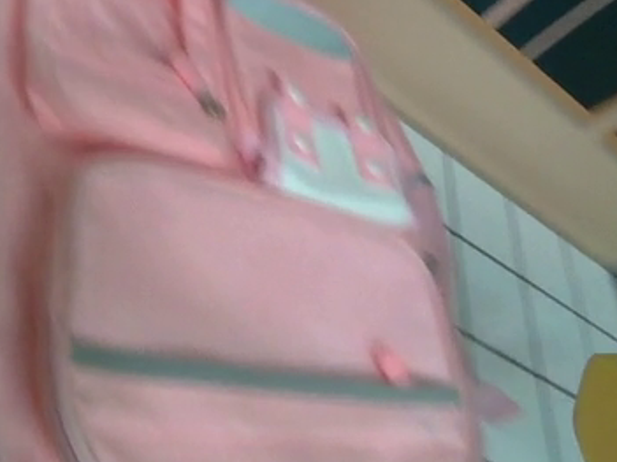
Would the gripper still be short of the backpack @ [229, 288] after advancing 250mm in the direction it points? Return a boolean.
False

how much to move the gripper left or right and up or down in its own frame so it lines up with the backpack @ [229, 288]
1mm left; 117mm down

